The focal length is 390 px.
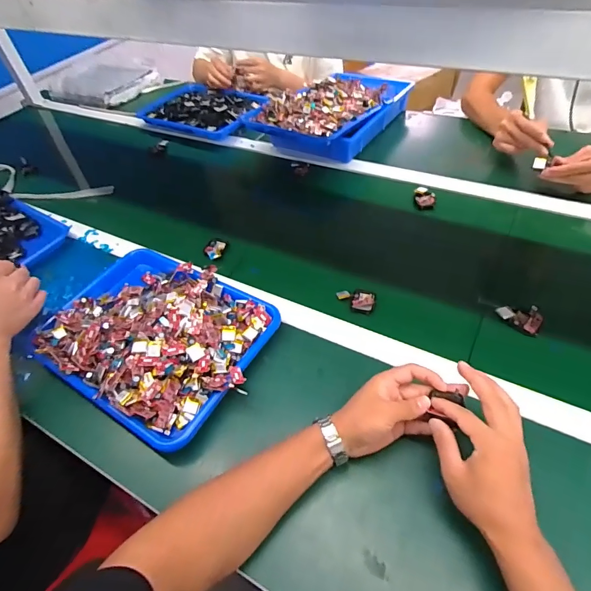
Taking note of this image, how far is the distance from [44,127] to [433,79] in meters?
2.094

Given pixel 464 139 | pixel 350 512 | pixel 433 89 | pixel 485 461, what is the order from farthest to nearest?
pixel 433 89 > pixel 464 139 > pixel 350 512 > pixel 485 461

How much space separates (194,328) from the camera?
0.541m

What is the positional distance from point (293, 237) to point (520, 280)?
0.641 meters

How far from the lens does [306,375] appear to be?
587mm

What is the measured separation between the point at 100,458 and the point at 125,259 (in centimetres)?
32.9

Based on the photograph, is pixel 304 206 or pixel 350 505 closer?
pixel 350 505

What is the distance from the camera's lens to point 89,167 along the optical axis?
4.689ft

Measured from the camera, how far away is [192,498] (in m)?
0.392

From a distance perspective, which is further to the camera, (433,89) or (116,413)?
(433,89)

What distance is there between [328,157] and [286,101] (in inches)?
7.05

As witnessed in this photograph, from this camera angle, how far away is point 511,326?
1.820 ft

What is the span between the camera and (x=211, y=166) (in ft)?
3.449

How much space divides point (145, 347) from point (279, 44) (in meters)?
0.396

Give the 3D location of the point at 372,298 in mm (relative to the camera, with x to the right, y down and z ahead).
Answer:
(119, 5, 605)

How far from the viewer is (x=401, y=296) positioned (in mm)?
617

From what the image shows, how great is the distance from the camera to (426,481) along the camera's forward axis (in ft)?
1.430

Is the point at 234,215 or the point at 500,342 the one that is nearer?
the point at 500,342

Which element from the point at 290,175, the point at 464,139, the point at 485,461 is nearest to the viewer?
the point at 485,461

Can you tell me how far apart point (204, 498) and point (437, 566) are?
242 millimetres

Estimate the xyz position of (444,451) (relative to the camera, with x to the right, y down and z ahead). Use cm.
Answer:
(14.8, 15.5, 38.6)

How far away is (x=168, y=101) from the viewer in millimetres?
1076

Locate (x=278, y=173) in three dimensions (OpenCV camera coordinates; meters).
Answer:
(-0.047, -0.346, 1.101)
